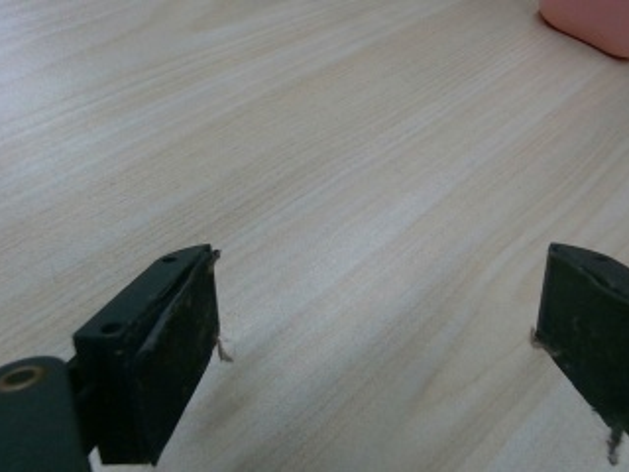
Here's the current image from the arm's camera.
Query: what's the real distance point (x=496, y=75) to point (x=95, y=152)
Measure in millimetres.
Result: Around 173 millimetres, point to point.
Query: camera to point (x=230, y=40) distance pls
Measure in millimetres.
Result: I'd estimate 192 millimetres.
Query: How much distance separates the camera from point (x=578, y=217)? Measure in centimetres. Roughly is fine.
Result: It's 15 centimetres away.
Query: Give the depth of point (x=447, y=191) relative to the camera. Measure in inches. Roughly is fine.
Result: Depth: 6 inches.
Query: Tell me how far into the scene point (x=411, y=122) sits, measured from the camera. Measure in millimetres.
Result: About 174 millimetres.
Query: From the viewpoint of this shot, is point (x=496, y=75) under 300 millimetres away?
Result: yes
